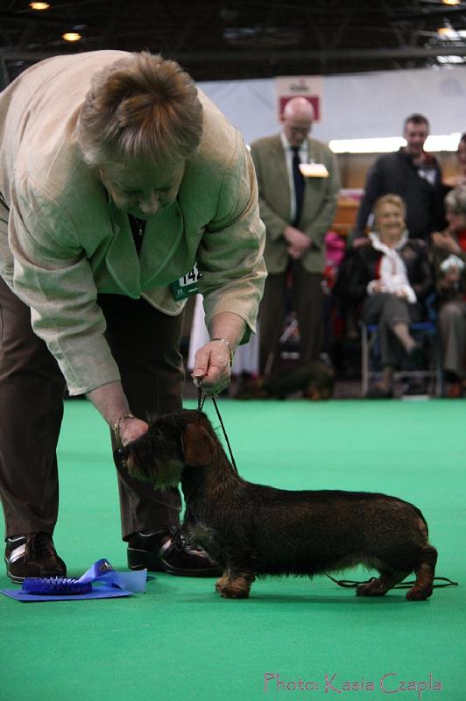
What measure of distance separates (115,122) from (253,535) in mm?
991

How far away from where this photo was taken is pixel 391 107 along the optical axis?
485 inches

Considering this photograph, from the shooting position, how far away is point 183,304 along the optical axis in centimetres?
298

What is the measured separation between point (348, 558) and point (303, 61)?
13.3m

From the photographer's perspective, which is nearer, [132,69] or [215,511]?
[132,69]

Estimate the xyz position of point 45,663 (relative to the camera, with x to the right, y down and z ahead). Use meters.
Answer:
(-0.33, 0.55, 2.01)

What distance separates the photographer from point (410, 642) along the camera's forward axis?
2.13 m

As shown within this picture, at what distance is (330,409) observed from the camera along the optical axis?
7602 mm

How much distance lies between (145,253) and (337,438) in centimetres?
344

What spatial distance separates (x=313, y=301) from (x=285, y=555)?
5.82 meters

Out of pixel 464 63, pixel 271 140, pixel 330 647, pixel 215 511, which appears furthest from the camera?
pixel 464 63

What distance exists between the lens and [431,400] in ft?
27.0

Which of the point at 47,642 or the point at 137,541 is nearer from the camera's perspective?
the point at 47,642

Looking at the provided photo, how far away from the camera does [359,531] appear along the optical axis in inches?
99.7

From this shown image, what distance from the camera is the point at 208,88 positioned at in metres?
12.0

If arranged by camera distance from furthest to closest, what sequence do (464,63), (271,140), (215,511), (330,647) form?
(464,63), (271,140), (215,511), (330,647)

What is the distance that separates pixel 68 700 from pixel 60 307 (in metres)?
0.92

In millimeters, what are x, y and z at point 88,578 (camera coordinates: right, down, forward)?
(-329, 521, 2596)

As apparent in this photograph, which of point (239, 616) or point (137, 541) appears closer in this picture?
point (239, 616)

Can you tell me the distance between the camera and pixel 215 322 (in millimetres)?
2637

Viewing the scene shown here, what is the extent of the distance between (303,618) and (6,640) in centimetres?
61

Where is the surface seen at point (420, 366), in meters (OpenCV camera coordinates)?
(1.48, 0.13, 8.95)

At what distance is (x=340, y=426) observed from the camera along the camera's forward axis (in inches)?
256
